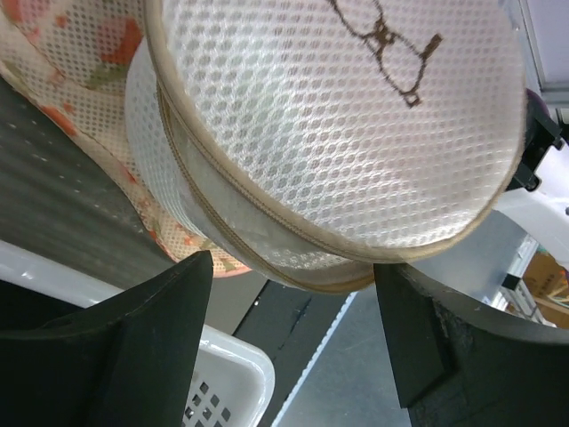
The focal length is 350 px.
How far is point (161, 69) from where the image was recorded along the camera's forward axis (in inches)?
3.71

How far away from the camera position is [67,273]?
148 mm

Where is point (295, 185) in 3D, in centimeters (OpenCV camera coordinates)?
(0.2, -0.9, 10.8)

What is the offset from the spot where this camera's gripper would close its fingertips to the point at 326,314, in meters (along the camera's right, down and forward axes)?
(0.043, 0.098, 0.257)

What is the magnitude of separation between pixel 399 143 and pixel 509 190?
0.684 ft

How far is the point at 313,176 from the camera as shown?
4.35 inches

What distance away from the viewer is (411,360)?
10.2 cm

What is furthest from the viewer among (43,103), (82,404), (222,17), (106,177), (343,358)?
(343,358)

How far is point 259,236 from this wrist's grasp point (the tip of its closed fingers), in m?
0.035

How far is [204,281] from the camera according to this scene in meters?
0.138

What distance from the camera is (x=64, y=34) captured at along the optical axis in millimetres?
181

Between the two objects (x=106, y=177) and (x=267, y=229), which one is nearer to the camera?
(x=267, y=229)

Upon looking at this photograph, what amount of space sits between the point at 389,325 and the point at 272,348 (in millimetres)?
271

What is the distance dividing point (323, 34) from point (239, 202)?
6.3 cm

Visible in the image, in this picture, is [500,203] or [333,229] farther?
[500,203]

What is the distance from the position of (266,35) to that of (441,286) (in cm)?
9.2

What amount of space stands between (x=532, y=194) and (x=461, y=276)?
1.166ft

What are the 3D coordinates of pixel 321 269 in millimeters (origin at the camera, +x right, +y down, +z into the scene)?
(12, 21, 132)

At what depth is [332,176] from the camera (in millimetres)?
113

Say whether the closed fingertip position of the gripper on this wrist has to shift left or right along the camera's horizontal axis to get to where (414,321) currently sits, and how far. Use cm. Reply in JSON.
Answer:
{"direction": "right", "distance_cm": 3.5}

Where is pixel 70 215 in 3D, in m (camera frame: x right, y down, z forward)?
(-0.149, 0.001, 0.235)

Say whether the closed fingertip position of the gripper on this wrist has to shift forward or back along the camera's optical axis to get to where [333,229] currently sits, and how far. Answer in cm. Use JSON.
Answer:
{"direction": "back", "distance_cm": 3.7}

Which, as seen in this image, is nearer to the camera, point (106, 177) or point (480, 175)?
point (480, 175)

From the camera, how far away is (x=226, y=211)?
0.115 meters

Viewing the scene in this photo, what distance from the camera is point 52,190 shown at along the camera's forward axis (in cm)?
22.5

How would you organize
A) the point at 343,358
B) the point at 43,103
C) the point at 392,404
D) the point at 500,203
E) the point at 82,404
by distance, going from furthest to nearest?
the point at 392,404
the point at 343,358
the point at 500,203
the point at 43,103
the point at 82,404

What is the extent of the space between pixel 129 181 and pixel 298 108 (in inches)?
6.43
